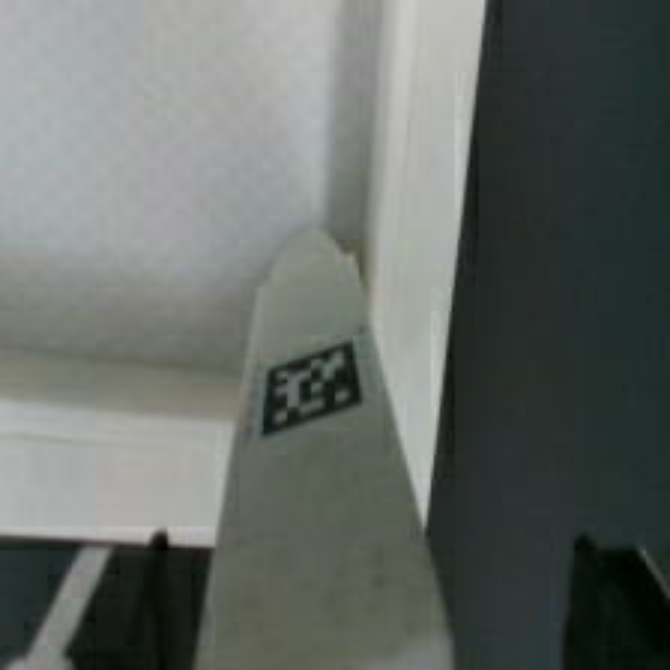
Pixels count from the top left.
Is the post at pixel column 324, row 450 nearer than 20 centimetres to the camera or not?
yep
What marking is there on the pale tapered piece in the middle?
It has a black and white square-patterned code marker on it.
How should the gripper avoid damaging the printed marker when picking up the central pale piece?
Grip its sides, away from the marker.
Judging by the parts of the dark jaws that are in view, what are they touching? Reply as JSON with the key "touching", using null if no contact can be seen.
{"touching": null}
